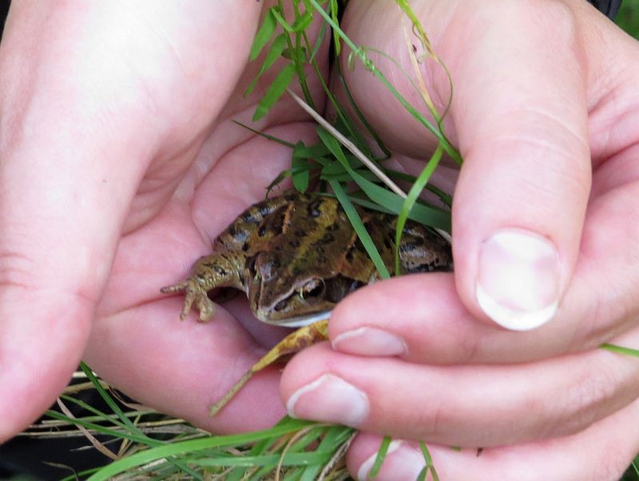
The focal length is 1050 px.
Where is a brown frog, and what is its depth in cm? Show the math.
Location: (303, 258)
Opposite edges: (164, 289), (446, 241)
Size in the image = √((446 − 164)² + (289 − 241)²) = 286 px
True size ≈ 4.9 cm
Distance from the camera = focal length × true size ÷ size in the image = 1050 × 4.9 ÷ 286 = 18.0 cm
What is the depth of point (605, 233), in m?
0.149
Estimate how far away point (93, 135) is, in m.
0.143
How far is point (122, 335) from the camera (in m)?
0.172
